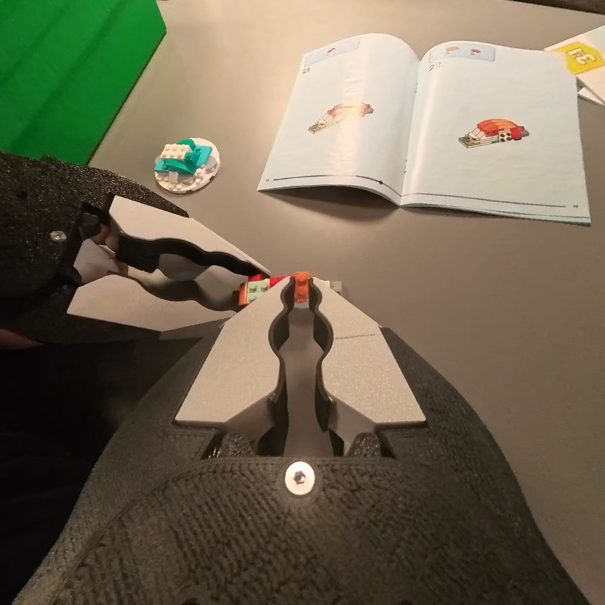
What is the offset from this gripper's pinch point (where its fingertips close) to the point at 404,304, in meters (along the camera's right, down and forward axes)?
(0.071, 0.015, 0.022)

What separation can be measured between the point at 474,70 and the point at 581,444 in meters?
0.29

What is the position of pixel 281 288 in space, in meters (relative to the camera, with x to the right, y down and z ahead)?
(-0.010, -0.007, 0.120)

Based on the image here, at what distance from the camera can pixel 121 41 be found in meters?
0.27

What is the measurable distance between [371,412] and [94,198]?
0.17 metres

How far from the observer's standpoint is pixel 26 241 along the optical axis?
11.5 cm

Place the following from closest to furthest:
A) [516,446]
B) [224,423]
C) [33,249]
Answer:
1. [224,423]
2. [33,249]
3. [516,446]

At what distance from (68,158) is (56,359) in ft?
0.63

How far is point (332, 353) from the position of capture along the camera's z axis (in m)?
0.09

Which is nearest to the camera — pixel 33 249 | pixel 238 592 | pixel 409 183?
pixel 238 592

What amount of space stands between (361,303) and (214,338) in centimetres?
11.6

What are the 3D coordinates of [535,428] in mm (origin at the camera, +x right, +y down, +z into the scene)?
(131, 71, 143)

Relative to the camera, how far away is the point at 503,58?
0.23 m

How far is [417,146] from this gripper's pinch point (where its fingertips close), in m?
0.16

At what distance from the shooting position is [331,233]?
201 mm

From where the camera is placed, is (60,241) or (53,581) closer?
(53,581)

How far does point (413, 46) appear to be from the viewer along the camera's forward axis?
0.26 m

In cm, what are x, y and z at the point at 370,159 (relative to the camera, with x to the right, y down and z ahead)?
(5.3, -11.2, 19.9)

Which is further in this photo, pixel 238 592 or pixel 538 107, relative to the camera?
pixel 538 107

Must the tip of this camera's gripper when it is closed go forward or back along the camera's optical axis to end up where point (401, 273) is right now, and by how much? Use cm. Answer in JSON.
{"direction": "forward", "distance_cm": 3.0}

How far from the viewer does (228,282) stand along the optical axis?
19.9 centimetres

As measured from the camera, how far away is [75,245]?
5.17 inches

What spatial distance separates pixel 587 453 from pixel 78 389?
12.68 inches

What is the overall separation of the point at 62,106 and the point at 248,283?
251 mm

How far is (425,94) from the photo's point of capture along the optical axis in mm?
227

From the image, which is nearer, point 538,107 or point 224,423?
point 224,423

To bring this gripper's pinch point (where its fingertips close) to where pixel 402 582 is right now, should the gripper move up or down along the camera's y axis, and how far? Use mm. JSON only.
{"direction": "down", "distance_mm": 56}
